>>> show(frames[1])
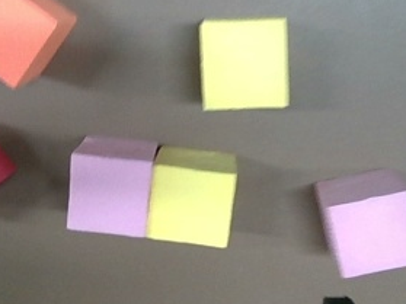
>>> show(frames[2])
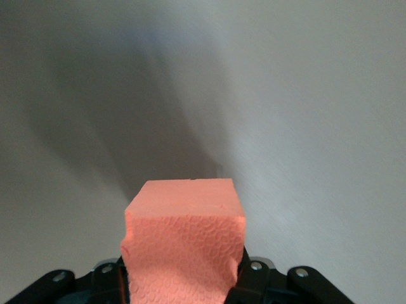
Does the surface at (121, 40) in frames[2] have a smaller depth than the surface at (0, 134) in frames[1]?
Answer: Yes
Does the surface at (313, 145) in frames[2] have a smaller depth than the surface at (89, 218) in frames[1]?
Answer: Yes
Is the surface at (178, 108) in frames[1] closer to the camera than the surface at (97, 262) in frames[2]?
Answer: No
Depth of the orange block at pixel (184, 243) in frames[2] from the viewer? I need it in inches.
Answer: 4.6 inches
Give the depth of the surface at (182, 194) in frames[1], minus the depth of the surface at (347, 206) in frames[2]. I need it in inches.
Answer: 8.4 inches
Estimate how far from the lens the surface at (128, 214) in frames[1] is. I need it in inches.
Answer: 16.4 inches
